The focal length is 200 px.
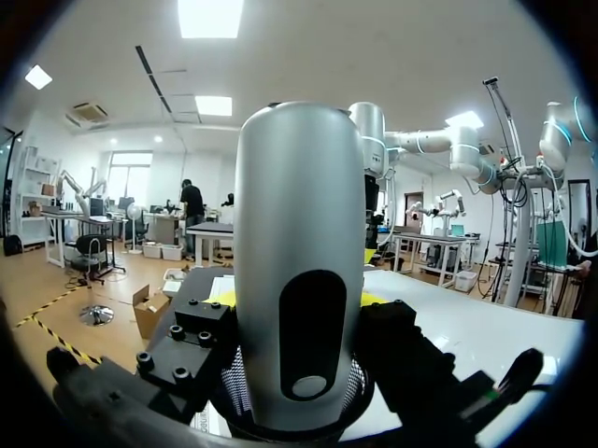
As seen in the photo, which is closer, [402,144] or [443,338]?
[443,338]

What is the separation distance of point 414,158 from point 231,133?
447.7 centimetres

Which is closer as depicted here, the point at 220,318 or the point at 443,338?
the point at 220,318

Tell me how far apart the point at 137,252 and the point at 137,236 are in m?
0.47

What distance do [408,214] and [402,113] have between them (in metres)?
1.75

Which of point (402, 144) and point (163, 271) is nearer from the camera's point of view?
point (402, 144)

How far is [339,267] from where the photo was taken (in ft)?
0.24

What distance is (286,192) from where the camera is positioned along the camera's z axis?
0.232 feet

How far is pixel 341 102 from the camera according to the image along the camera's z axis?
246.8 centimetres

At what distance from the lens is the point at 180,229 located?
3493mm

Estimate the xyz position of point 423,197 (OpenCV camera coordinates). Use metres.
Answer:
(4.020, -0.664, 5.398)

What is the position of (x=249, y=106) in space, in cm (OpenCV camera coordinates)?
(-78.6, -178.2, 273.8)

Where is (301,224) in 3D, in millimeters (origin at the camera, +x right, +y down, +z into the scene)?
(1, 2, 70)

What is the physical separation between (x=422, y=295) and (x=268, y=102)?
119.74 inches

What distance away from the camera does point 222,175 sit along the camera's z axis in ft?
15.37

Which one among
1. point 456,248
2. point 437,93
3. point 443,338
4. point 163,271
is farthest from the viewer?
point 456,248

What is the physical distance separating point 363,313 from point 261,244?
5.7 centimetres

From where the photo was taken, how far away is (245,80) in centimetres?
203.6

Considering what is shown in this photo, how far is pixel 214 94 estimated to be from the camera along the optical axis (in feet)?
7.50

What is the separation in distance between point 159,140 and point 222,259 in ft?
10.55

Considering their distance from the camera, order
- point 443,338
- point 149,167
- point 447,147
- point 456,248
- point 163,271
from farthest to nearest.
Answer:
point 149,167, point 456,248, point 163,271, point 447,147, point 443,338

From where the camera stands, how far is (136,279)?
176.5 centimetres

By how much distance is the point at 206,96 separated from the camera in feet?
7.53
